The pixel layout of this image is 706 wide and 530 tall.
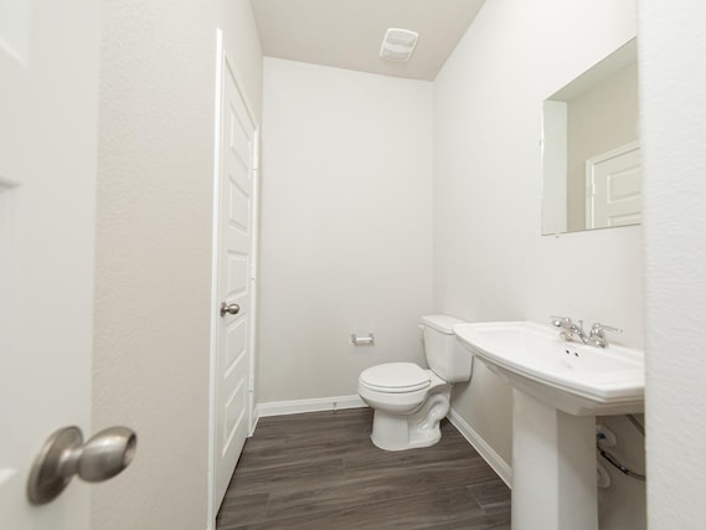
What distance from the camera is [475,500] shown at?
1.25 meters

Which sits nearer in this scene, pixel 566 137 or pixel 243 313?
pixel 566 137

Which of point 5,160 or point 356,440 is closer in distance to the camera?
point 5,160

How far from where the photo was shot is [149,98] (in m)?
0.64

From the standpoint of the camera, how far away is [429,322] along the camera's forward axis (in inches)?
71.8

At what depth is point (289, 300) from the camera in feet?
6.65

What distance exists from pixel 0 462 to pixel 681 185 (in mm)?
947

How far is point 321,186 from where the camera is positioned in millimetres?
2055

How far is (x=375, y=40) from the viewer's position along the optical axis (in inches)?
71.0

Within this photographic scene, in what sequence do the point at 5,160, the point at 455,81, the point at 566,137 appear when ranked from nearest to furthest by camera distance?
the point at 5,160, the point at 566,137, the point at 455,81

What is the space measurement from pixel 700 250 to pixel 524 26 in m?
1.35

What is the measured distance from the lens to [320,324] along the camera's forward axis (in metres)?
2.05

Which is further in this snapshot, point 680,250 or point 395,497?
point 395,497

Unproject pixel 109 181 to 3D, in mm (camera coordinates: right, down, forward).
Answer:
(-448, -154, 523)

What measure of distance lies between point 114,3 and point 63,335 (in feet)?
2.05

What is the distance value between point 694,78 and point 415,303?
1799 mm

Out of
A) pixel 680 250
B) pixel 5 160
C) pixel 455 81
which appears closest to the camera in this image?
pixel 5 160

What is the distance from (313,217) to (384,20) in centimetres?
126

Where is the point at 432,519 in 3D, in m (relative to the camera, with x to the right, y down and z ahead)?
(0.33, 1.06, 1.16)

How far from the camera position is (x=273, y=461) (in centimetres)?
151

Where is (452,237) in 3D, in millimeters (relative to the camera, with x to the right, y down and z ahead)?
(685, -188, 1911)

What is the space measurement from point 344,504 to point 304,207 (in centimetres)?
171

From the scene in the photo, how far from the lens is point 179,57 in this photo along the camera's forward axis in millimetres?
780
